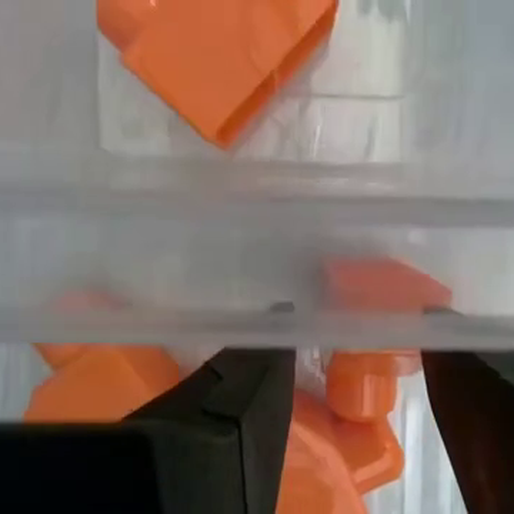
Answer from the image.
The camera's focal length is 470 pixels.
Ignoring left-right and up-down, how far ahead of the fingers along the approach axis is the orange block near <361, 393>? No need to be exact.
4 cm

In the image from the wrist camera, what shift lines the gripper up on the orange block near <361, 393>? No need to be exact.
Right: 1 cm, down: 5 cm

